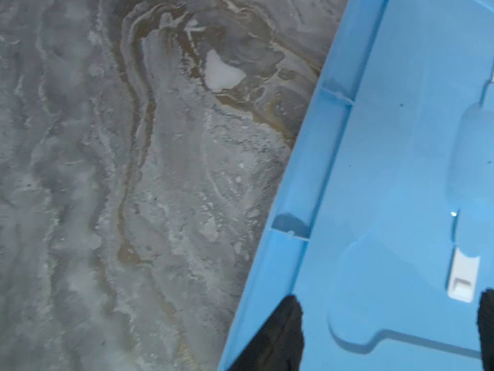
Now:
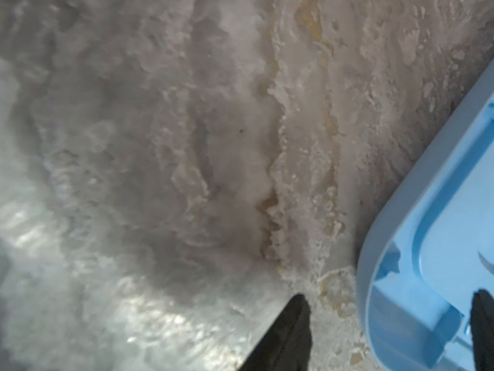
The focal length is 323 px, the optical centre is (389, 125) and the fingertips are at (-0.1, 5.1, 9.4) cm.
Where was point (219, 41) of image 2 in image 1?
[72, 298]
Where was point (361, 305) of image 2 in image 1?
out of view
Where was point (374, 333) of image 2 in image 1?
out of view
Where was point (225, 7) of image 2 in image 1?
[70, 278]
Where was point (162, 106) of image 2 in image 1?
[46, 354]
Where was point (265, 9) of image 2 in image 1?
[96, 265]
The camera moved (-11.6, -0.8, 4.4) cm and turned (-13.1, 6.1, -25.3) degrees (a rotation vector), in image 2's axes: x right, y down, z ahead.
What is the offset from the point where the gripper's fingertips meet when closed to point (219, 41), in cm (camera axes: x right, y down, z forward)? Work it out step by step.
Same point in image 1: (72, 298)
Lens distortion: small
Corrected for the turn = (72, 298) rotated by (13.1, -6.1, 25.3) degrees = (-19, 64)
Shift in x = -19 - 219 = -238 px
Pixels from centre = -19 - 389 = -408 px
Depth = (focal length * move right - pixels from centre * move ahead) / shift = (323 * (-11.6) - (-408) * 4.4) / (-238) = (-3746.8 - (-1795.2)) / (-238) = -1951.6 / (-238) = 8.2 cm
Right of the camera = (x - centre x) * depth / focal length = (219 - 389) * 8.2 / 323 = -4.3 cm
Down from the camera = (y - centre y) * depth / focal length = (41 - 125) * 8.2 / 323 = -2.1 cm
Offset = (right, down, depth) - fingertips = (-4.3, -2.1, 8.2) - (-0.1, 5.1, 9.4) = (-4.2, -7.2, -1.2) cm
If I closed now, would that point be between the fingertips? no
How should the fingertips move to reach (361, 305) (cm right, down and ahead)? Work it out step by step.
Same point in image 1: out of view, so can't triangulate
Estimated depth ≈ 10.6 cm
Right of the camera ≈ -0.9 cm
Down from the camera ≈ 5.5 cm
Offset = (right, down, depth) - fingertips = (-0.9, 5.5, 10.6) - (-0.1, 5.1, 9.4) = (-0.8, 0.4, 1.2) cm
If I closed now, would that point be between the fingertips? maybe
